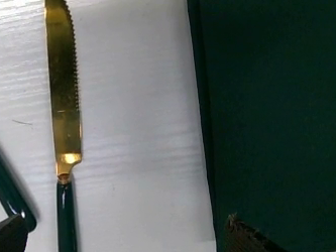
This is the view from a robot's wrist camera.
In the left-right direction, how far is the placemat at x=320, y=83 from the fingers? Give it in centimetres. About 10.6 centimetres to the right.
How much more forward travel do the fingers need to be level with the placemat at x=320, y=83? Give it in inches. It's 3.8 inches.
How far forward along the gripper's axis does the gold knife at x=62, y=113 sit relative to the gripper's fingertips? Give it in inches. 3.6 inches in the pointing direction.
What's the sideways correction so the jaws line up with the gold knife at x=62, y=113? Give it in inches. Around 1.5 inches to the left.
